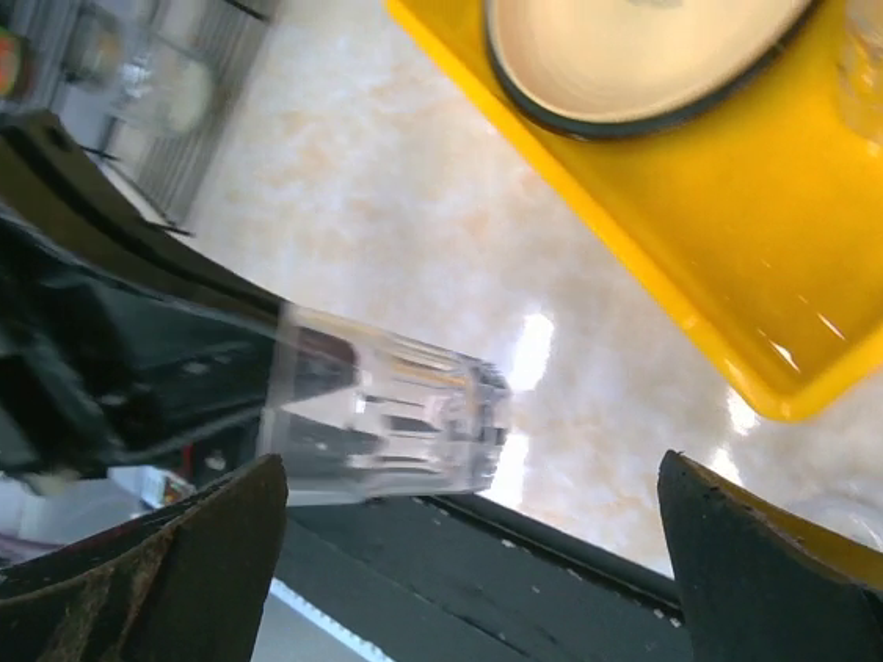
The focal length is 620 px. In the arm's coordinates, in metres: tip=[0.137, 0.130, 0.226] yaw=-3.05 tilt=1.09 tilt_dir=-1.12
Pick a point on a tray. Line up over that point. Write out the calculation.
Tray: at (802, 247)
Where the gripper would land: (701, 456)
Gap right in the image ~ 0.054 m
Gap up in the image ~ 0.107 m
Image right, in the arm's axes = (cos(yaw), sin(yaw)) = (cos(-3.05), sin(-3.05)) = (-0.996, -0.091)
Image up, in the arm's axes = (-sin(yaw), cos(yaw)) = (0.091, -0.996)
Move = gap right * image right + gap up * image up = 0.054 * (-0.996, -0.091) + 0.107 * (0.091, -0.996) = (-0.044, -0.111) m
Goal = tip + move = (0.137, 0.130) + (-0.044, -0.111) = (0.093, 0.019) m
Distance to move = sqrt((-0.044)**2 + (-0.111)**2) = 0.119 m
Lined up to begin with (within 0.02 m)? 0.119 >= 0.02, so no
